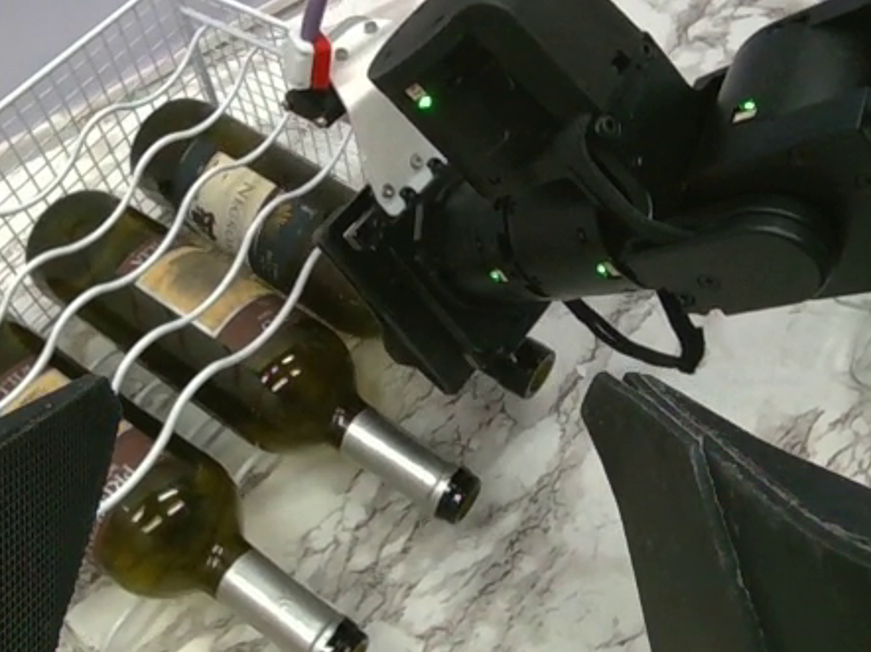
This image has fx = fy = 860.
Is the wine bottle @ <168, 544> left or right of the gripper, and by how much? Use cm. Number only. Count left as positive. 9.7
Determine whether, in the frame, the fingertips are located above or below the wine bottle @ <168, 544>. Above.
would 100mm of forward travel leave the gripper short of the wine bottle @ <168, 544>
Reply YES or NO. NO.
